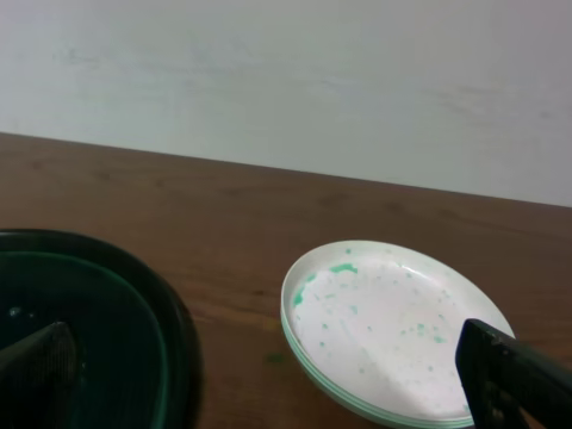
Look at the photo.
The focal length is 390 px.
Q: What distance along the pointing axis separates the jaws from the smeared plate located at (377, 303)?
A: ~21.0 centimetres.
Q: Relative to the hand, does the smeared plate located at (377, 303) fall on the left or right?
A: Right.
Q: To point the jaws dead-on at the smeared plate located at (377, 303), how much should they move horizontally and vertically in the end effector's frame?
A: Right: 10.5 centimetres, then down: 14.6 centimetres.
